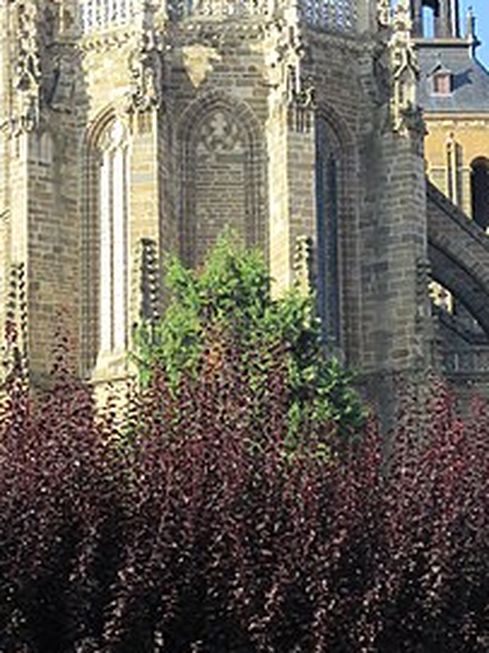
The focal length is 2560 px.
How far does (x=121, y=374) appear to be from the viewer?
56.9 m

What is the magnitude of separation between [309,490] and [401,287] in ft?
92.8

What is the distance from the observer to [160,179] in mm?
57139

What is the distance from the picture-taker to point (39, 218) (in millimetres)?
58306

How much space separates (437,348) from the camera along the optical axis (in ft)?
194

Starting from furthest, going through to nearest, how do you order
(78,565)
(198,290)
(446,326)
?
1. (446,326)
2. (198,290)
3. (78,565)

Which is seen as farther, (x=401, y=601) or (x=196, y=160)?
(x=196, y=160)

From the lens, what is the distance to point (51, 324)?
5812cm

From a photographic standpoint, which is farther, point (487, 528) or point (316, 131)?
point (316, 131)

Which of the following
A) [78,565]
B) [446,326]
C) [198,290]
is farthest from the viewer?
[446,326]

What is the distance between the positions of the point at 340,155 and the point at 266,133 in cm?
260

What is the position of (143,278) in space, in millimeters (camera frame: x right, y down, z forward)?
(-2234, -1063, 56438)

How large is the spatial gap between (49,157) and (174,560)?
30.0 m

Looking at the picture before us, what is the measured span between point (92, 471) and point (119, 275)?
27.4 meters

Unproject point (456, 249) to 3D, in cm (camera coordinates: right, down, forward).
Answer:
(520, -189, 6284)

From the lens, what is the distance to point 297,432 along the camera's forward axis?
44256 mm

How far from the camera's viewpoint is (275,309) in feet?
173

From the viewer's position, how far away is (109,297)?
58.3 metres

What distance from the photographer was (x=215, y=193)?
58.5 metres

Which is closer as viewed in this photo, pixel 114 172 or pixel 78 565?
pixel 78 565

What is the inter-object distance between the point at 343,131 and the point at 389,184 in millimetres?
1677

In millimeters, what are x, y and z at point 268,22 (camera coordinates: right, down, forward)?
(555, -6961, 58482)

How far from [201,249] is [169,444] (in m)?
25.9
